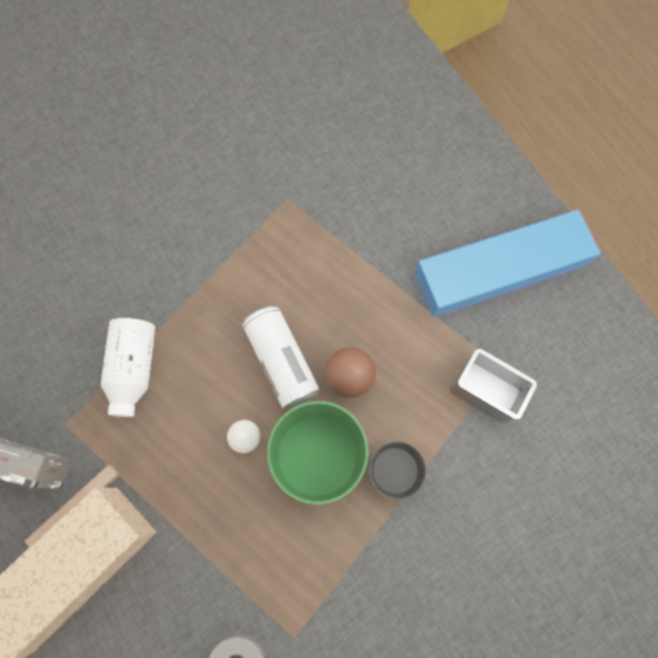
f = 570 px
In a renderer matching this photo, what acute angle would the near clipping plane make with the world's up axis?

74 deg

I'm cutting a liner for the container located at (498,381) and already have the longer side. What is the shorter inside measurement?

4.9 cm

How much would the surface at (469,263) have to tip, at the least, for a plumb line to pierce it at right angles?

0 deg

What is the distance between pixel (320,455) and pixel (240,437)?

10.9 cm

